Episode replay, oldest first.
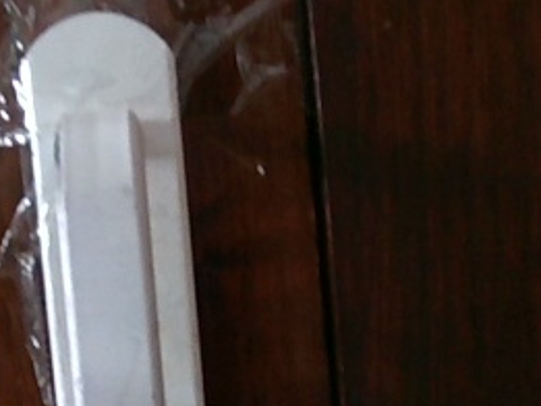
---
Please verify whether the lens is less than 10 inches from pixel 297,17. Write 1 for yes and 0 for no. 1
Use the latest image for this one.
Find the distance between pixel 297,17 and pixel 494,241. 2.4 inches
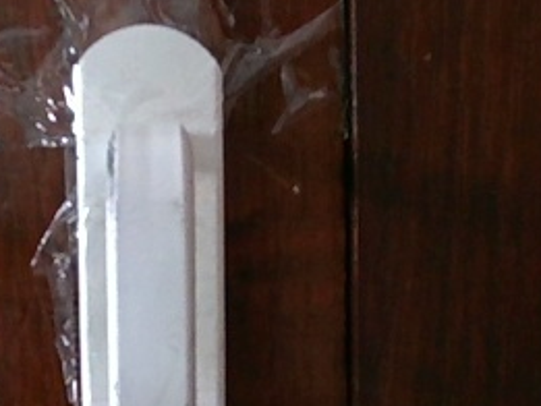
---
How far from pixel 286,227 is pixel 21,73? 2.5 inches
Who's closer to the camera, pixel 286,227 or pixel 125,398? Pixel 125,398
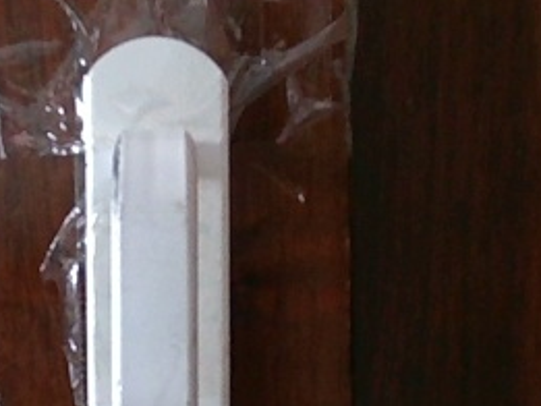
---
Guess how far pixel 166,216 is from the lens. 5.7 inches
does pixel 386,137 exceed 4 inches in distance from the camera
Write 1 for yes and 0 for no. 1
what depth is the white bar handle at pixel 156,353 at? 5.5 inches
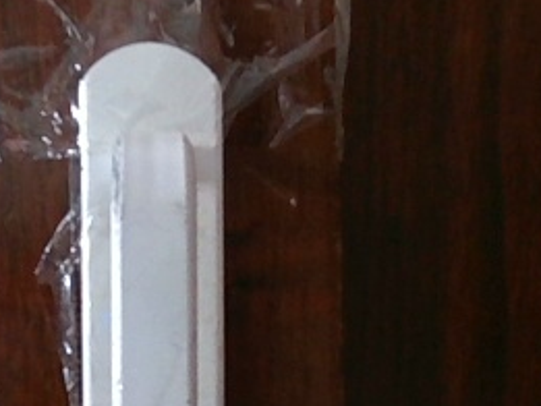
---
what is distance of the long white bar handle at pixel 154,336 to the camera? 5.4 inches
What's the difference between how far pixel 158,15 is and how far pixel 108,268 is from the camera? 1.2 inches
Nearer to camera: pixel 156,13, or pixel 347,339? Pixel 156,13
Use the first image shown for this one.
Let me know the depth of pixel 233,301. 6.6 inches
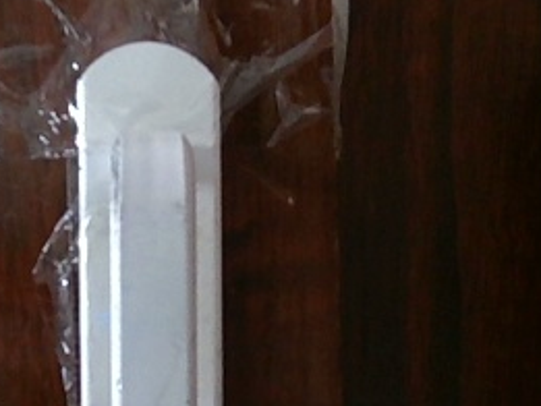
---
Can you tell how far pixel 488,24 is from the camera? 11.8 inches
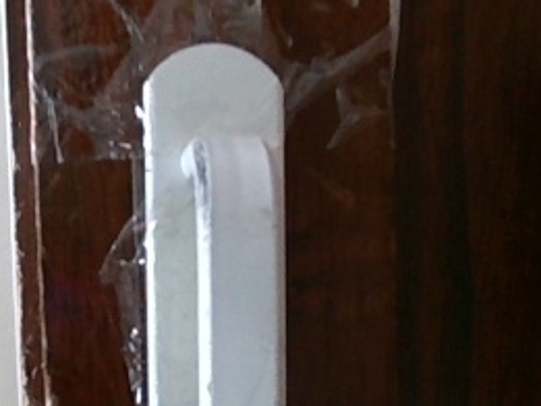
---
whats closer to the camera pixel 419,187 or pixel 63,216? Pixel 63,216
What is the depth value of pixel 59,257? 6.8 inches
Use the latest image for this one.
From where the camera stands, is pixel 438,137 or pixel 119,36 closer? Pixel 119,36
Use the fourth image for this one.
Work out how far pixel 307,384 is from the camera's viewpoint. 6.8 inches
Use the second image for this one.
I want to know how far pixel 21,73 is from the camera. 6.6 inches
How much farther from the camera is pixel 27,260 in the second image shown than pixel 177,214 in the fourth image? 1.0 inches
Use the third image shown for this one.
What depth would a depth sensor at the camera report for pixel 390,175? 8.2 inches
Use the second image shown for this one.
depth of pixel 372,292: 6.9 inches
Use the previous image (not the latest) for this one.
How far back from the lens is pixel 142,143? 5.7 inches
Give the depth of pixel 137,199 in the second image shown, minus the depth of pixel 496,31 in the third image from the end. -4.7 inches
